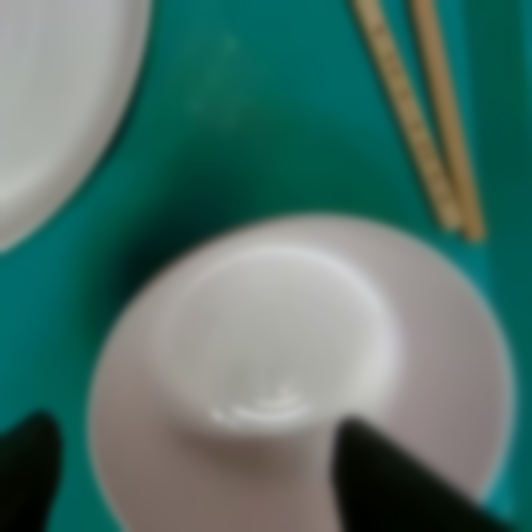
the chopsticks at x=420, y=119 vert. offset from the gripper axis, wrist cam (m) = up 0.046
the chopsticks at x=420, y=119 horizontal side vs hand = right
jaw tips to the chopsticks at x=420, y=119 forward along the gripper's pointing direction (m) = 0.092
